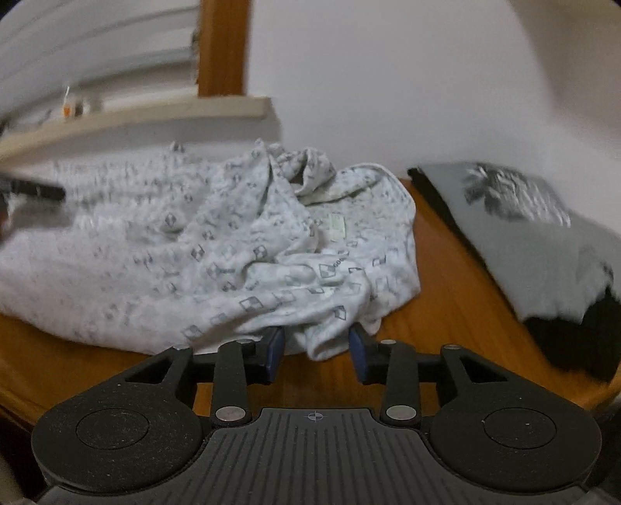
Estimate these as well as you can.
Please give distance of the wooden bench located at [446, 280] from the folded grey shirt located at [524, 233].
[1] 0.137 metres
[2] 0.205 metres
[1]
checking depth order, pixel [399, 155] or the folded grey shirt located at [524, 233] nearer the camera?
[1] the folded grey shirt located at [524, 233]
[2] pixel [399, 155]
[1]
Pixel [501, 413] is how far from pixel [292, 29]?
[1] 1.072 metres
[2] 0.497 metres
[3] 0.231 metres
[2]
Distance from camera: which is greater, pixel [547, 364] or the wooden bench located at [446, 280]?
[1] the wooden bench located at [446, 280]
[2] pixel [547, 364]
[1]
Pixel [513, 242] is how far from the camera?
[1] 0.040 metres
[2] 0.141 metres
[3] 0.266 metres
[4] 0.075 metres
[3]
